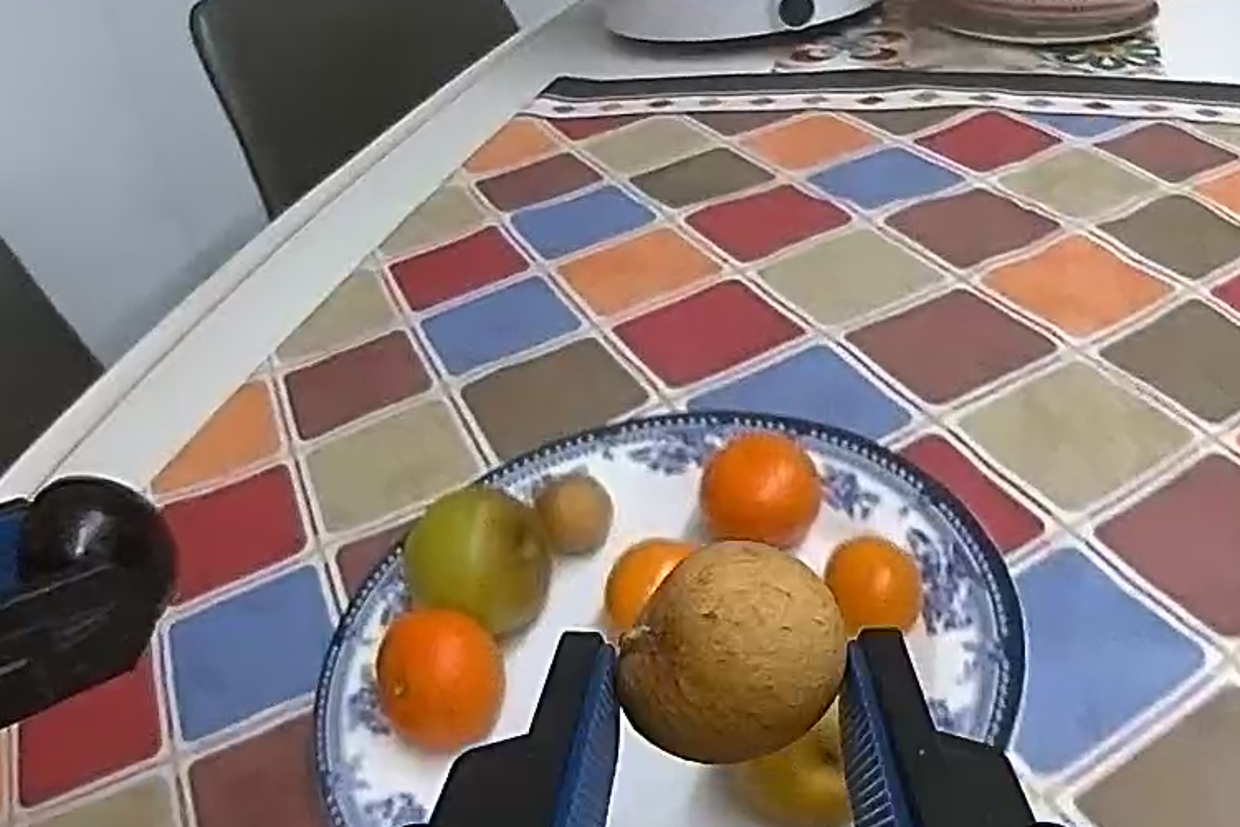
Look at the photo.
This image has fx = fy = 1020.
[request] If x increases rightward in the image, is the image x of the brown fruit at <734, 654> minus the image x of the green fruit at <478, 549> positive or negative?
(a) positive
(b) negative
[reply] a
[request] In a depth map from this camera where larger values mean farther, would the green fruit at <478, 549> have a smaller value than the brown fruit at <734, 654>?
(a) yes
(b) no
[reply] b
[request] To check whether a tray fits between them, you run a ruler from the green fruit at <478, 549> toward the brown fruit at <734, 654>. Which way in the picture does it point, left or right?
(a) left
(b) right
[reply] b
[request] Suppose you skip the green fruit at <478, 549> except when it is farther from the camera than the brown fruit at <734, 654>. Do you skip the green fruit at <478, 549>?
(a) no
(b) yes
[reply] a
